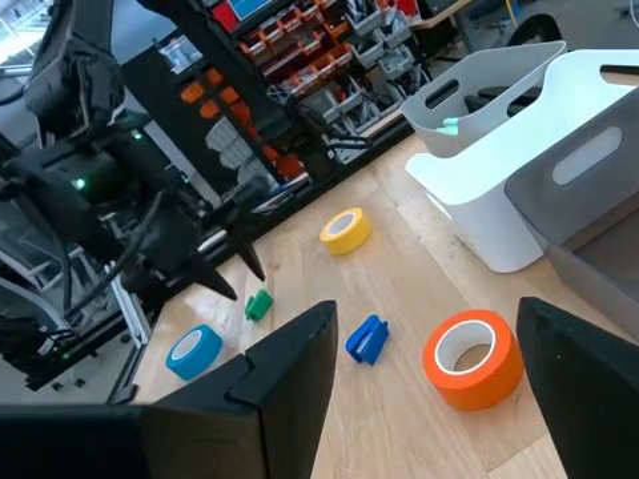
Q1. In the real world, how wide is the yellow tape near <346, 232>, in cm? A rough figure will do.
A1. About 6 centimeters

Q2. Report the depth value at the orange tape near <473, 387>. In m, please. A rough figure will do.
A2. About 0.25 meters

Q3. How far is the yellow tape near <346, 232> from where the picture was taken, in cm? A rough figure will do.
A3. About 51 centimeters

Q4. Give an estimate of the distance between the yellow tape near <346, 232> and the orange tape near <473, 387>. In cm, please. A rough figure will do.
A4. About 29 centimeters

